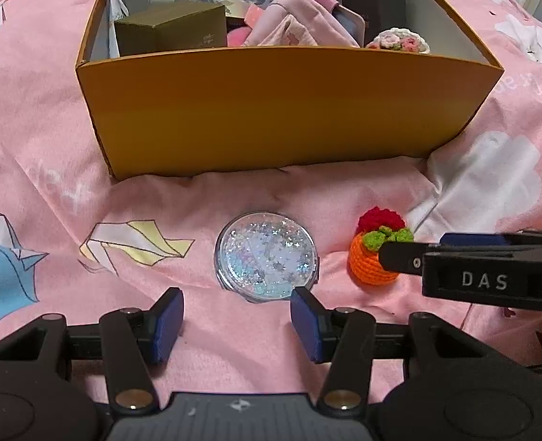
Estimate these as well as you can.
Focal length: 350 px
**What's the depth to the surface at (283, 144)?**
approx. 25.3 centimetres

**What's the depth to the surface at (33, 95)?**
approx. 22.4 centimetres

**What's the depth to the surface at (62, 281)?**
approx. 16.5 centimetres

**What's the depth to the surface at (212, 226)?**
approx. 25.3 centimetres

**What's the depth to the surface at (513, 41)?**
approx. 32.8 centimetres

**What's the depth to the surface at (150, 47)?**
approx. 17.4 centimetres

